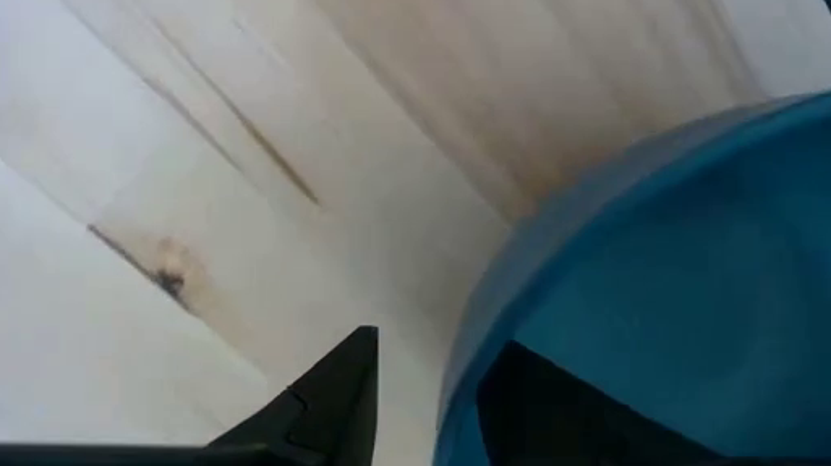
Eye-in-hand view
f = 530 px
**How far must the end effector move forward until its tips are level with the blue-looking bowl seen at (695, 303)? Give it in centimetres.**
About 4.6 cm along the axis.

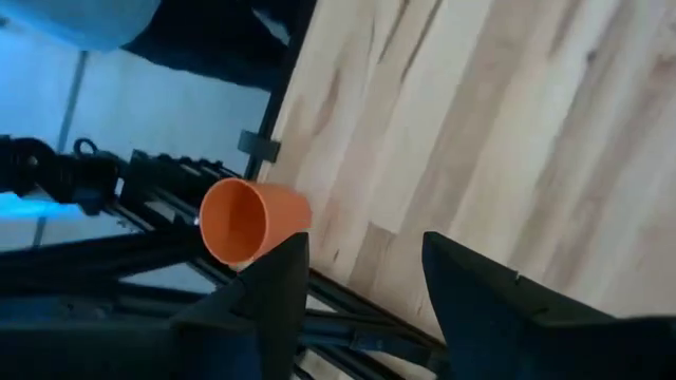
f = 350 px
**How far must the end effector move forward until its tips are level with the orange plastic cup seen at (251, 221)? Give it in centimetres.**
About 26.1 cm along the axis.

